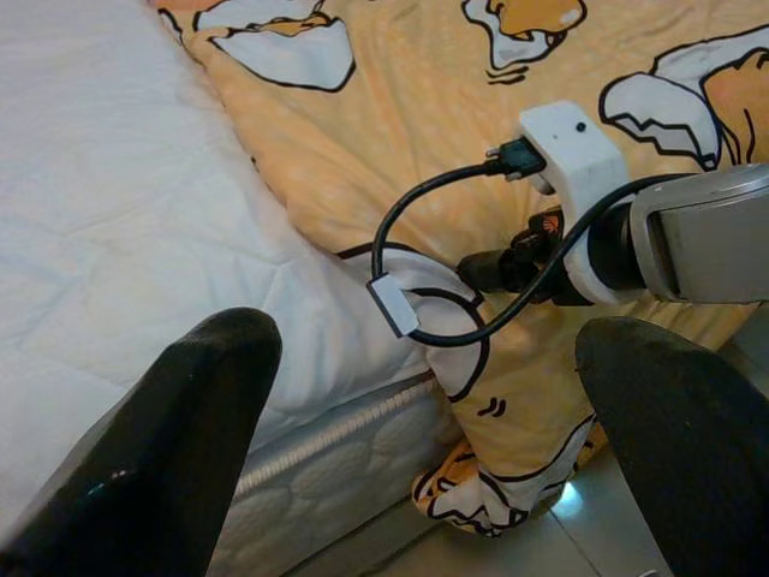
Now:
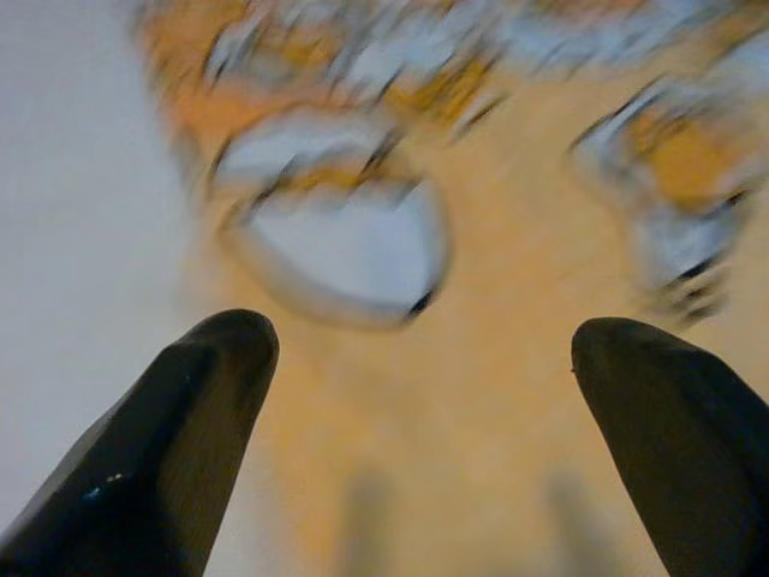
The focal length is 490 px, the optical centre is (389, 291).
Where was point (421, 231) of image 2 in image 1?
[339, 51]
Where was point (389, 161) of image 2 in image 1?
[317, 16]
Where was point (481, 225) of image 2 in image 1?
[383, 48]
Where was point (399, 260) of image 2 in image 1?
[323, 65]
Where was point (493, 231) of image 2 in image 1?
[392, 51]
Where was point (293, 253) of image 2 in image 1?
[247, 60]
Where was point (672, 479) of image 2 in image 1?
on the gripper
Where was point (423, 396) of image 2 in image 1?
[339, 127]
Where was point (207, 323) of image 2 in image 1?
on the gripper
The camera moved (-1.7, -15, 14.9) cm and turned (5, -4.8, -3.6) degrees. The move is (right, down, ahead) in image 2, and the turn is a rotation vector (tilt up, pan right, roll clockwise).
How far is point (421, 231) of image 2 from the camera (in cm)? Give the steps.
In image 1: (339, 51)
Lens distortion: small
Without the rotation = (339, 51) rotated by (-5, 4.8, 3.6) degrees = (395, 101)
Disparity in y = 101 - 231 = -130 px
Pixels from centre = 101 - 291 = -190 px
Depth = (focal length * move down - pixels from centre * move ahead) / disparity = (490 * (-15) - (-190) * 14.9) / (-130) = (-7350 - (-2831)) / (-130) = -4519 / (-130) = 34.8 cm
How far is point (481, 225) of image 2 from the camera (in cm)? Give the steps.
In image 1: (383, 48)
Lens distortion: small
Without the rotation = (383, 48) rotated by (-5, 4.8, 3.6) degrees = (437, 100)
Disparity in y = 100 - 225 = -125 px
Pixels from centre = 100 - 291 = -191 px
Depth = (focal length * move down - pixels from centre * move ahead) / disparity = (490 * (-15) - (-191) * 14.9) / (-125) = (-7350 - (-2845.9)) / (-125) = -4504.1 / (-125) = 36.0 cm
